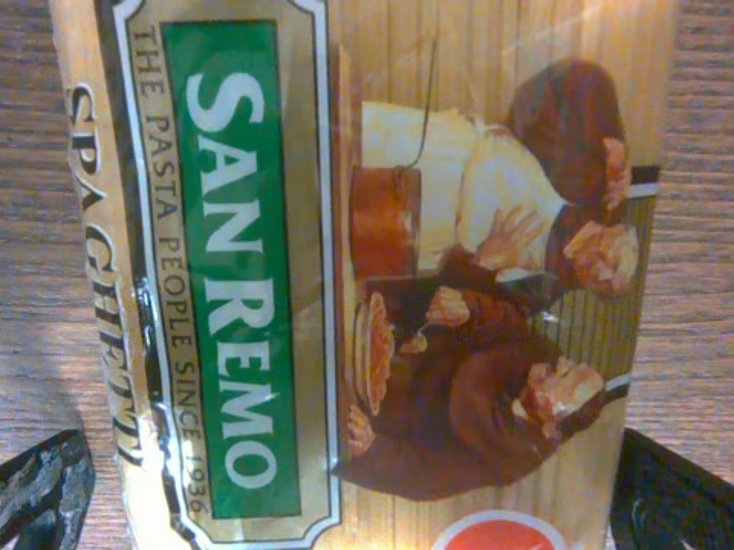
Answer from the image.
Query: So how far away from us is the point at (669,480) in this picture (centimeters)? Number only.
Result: 7.1
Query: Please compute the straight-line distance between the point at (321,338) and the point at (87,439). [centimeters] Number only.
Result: 6.1
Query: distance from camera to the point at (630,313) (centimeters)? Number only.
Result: 6.7
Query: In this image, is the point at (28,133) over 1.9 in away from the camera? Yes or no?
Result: yes
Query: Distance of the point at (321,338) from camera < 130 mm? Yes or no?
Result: yes
